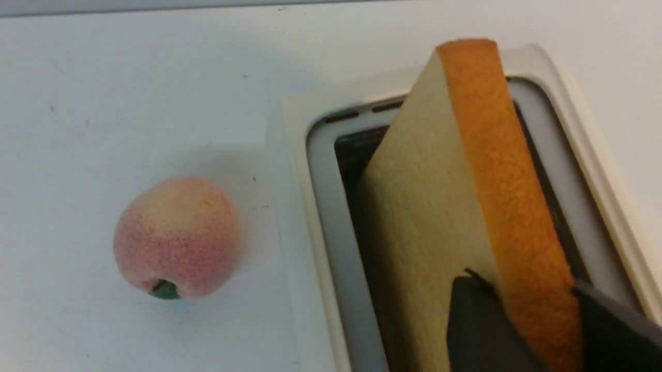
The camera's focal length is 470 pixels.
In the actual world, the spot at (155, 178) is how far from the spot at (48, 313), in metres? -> About 0.112 m apart.
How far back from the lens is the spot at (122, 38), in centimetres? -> Somewhere near 38.9 cm.
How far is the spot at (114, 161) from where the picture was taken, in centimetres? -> The depth is 34.8 cm.
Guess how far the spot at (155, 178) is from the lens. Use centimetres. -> About 34.4 cm.
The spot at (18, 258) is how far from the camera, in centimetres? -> Somewhere near 32.0 cm.
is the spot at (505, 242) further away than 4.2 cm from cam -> Yes
